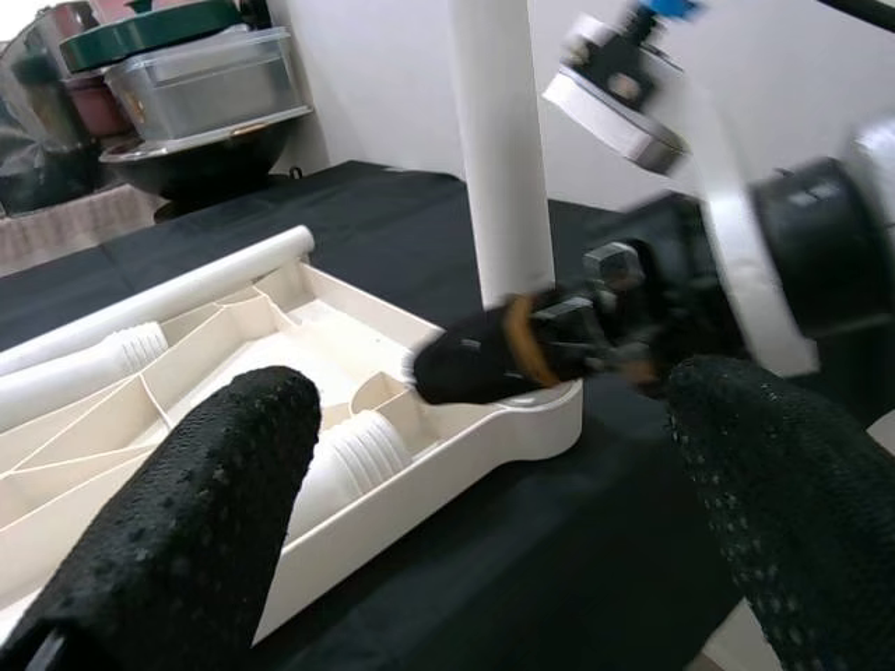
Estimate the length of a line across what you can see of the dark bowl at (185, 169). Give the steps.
Real span ≈ 24.7 cm
Endpoints: (122, 178), (278, 157)
Span in the image = √((278 − 122)² + (178 − 157)²) = 157 px
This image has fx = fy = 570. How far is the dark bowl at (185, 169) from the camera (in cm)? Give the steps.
Distance = focal length × real span ÷ span in the image = 570 × 24.7 ÷ 157 = 89.7 cm
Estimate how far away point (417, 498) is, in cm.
24.6
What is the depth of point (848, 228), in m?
0.141
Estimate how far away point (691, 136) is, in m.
0.159
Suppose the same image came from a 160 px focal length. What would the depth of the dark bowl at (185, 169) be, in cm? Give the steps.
Distance = focal length × real span ÷ span in the image = 160 × 24.7 ÷ 157 = 25.2 cm
